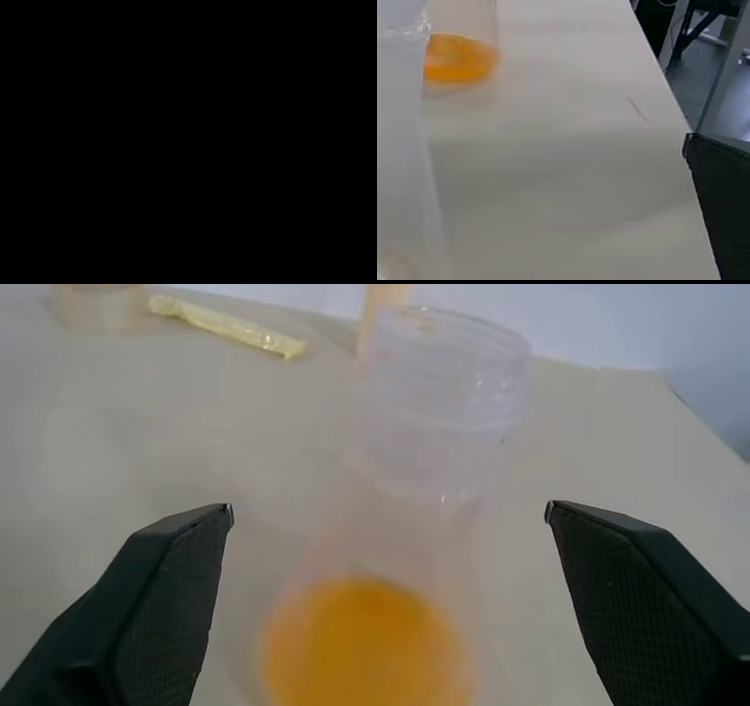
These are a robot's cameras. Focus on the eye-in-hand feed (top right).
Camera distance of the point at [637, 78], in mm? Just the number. 520
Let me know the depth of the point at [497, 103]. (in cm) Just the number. 41.5
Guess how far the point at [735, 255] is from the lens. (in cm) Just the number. 9.1
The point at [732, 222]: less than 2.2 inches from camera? No.
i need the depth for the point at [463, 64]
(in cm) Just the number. 40.6
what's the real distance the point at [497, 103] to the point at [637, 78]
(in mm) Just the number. 159
